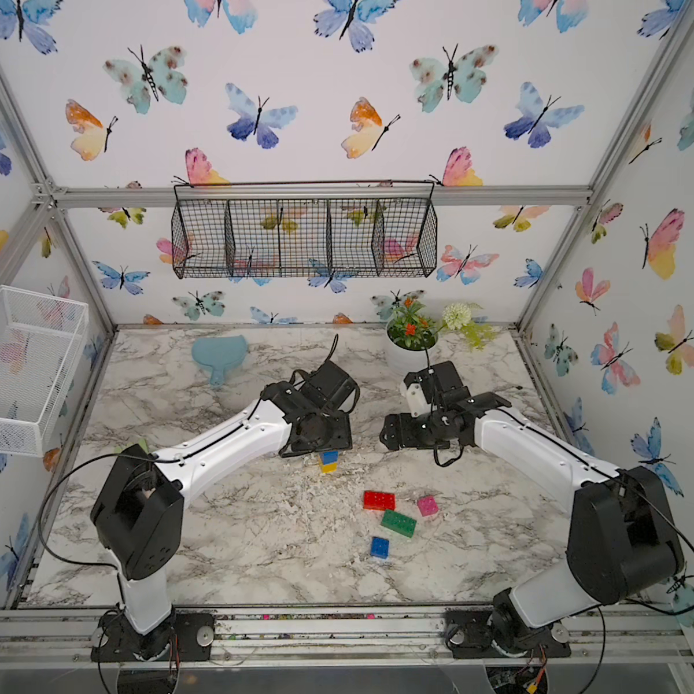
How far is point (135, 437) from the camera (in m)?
1.014
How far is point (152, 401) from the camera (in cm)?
107.7
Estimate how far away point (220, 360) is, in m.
1.150
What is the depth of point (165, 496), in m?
0.447
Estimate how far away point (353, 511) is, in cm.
89.9
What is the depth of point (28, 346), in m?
0.926
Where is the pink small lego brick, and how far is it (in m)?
(428, 505), 0.886 m
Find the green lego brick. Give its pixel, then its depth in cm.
(403, 525), 86.4 cm
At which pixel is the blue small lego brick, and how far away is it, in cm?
(379, 547), 83.7 cm
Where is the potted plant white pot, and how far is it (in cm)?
(411, 336), 101.1 cm
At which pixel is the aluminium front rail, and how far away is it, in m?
(663, 637), 0.763 m
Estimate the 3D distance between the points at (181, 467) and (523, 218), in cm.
96.6
